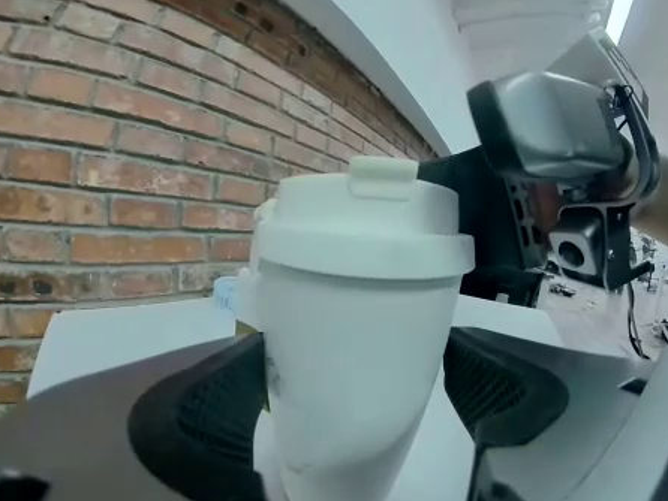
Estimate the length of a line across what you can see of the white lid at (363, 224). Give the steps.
Real span ≈ 3.0 cm
Endpoints: (363, 157), (363, 277)
Span in pixels = 277 - 157 = 120 px
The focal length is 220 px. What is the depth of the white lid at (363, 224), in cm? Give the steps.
Depth = focal length × real span / span in pixels = 220 × 3.0 / 120 = 5.5 cm
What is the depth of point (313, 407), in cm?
6.7
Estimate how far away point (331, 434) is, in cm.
6.7
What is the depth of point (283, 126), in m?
0.500
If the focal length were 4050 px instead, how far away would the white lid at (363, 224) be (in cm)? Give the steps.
Depth = focal length × real span / span in pixels = 4050 × 3.0 / 120 = 101.2 cm
